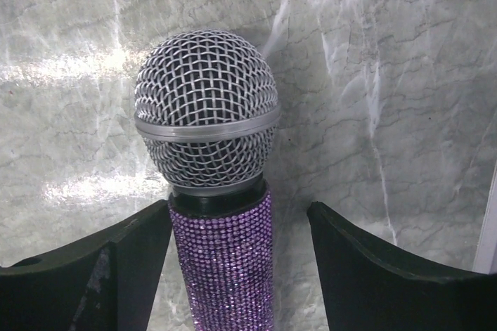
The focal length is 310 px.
Is the silver grille left or right of the gripper, and by how much? No need to be exact. left: 1 cm
What's the fingertip-to-target distance if the target is the purple microphone? No need to be exact. 6 cm
